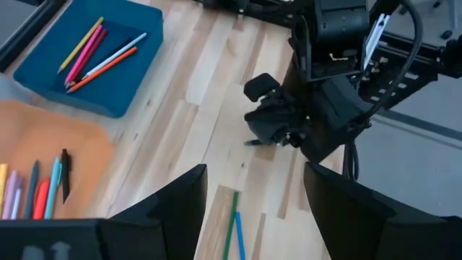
> If the image were mistakenly rotated a full 360 degrees, which side of centre would the black pen at pixel column 65, row 155 land on, right or left? Return JSON.
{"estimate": "left"}
> If the gripper must move away from the blue pen at pixel column 56, row 166, should it shift left or right in this view? Return JSON.
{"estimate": "right"}
> In a left-right mirrored copy of this photo, which side shows the black pen at pixel column 65, row 155, right or left? Return JSON.
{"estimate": "right"}
